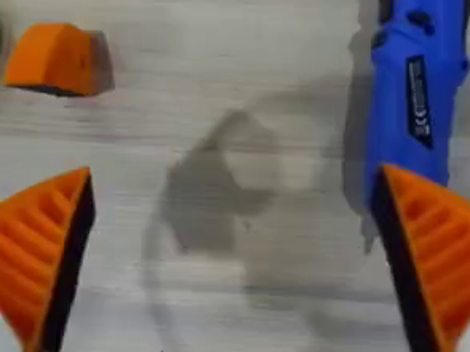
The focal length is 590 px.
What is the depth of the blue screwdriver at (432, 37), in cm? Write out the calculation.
Physical span ≈ 4.9 cm
Opposite edges: (375, 34), (466, 40)
Span in the image = √((466 − 375)² + (40 − 34)²) = 91 px
Distance = focal length × physical span / span in the image = 590 × 4.9 / 91 = 31.8 cm
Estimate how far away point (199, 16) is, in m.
0.37
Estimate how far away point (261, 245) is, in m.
0.37
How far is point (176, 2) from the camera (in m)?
0.37
